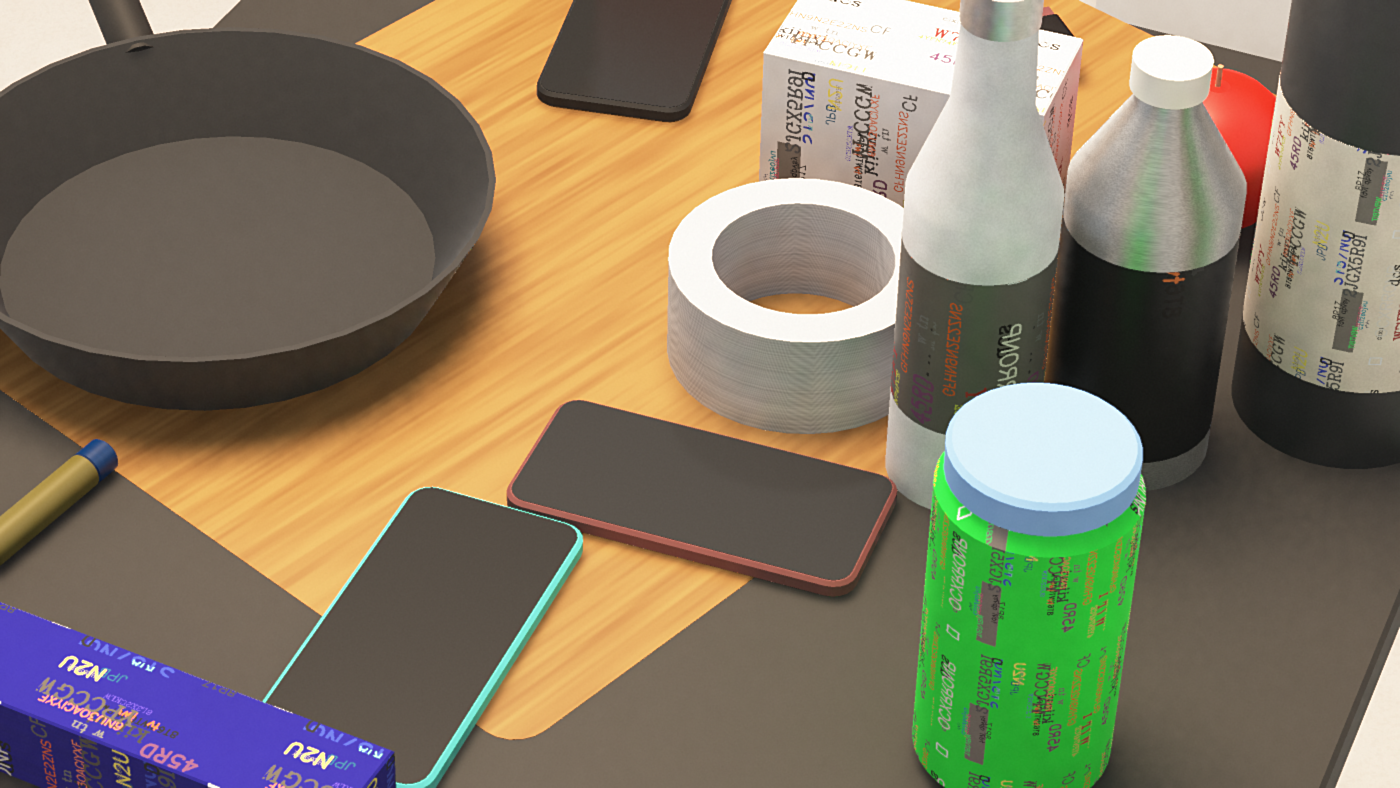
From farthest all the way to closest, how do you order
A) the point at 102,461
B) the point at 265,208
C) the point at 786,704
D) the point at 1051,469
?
the point at 265,208 > the point at 102,461 > the point at 786,704 > the point at 1051,469

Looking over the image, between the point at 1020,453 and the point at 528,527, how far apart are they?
25.0cm

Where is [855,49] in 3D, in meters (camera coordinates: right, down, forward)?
(0.067, -0.148, 1.439)

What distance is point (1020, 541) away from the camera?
111.9 cm

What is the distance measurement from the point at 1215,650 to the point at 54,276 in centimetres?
51.9

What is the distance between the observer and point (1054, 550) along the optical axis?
3.667ft

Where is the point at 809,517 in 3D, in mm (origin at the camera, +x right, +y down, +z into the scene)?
(43, 48, 1311)

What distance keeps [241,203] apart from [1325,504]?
19.24 inches

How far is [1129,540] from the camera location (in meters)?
1.133

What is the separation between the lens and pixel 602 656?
49.61 inches

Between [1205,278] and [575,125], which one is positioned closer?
[1205,278]

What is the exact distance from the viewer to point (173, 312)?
141.0cm

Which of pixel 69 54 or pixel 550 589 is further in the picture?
pixel 69 54

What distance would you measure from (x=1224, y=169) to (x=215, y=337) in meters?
0.427

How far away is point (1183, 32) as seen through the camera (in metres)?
2.859

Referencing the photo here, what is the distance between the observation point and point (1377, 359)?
4.320 feet

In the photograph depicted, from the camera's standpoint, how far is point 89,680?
1192 mm
